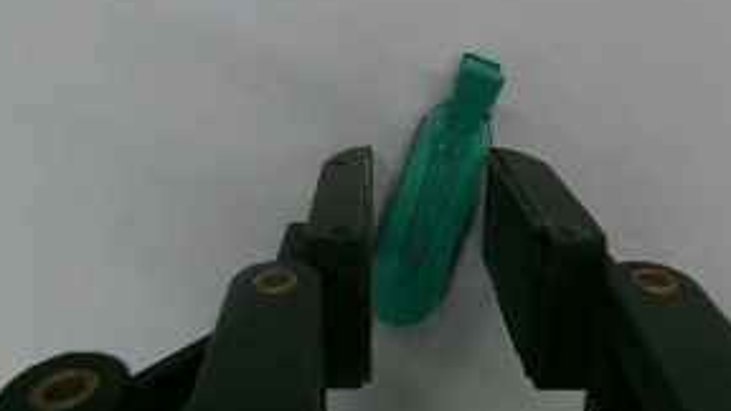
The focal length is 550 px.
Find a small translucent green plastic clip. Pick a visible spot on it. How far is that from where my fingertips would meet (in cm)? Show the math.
Where the fingertips would meet: at (431, 196), depth ≈ 11.2 cm
Small translucent green plastic clip: at (430, 206), depth ≈ 9.1 cm
Forward = object depth − fingertip depth = 9.1 − 11.2 = -2.1 cm
Right of the fingertips ≈ -0.2 cm
Down from the fingertips ≈ 0.0 cm
Straight-line distance = √(forward² + right² + down²) = √((-2.1)² + (-0.2)² + 0.0²) = 2.1 cm
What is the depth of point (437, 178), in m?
0.091
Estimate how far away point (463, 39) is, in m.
0.108
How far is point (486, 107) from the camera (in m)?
0.091
